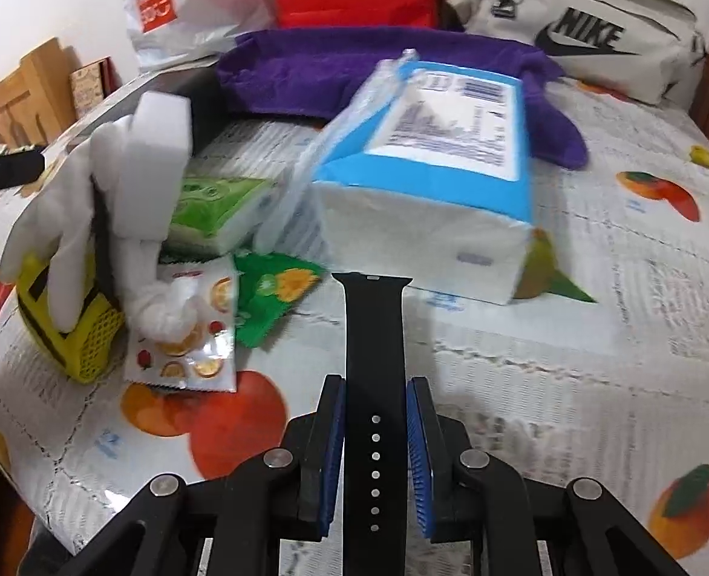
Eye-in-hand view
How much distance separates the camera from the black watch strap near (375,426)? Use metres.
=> roughly 0.101 metres
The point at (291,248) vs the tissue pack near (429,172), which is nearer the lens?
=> the tissue pack near (429,172)
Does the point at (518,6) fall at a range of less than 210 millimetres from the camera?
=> no
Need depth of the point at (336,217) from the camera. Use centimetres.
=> roughly 15.6 centimetres
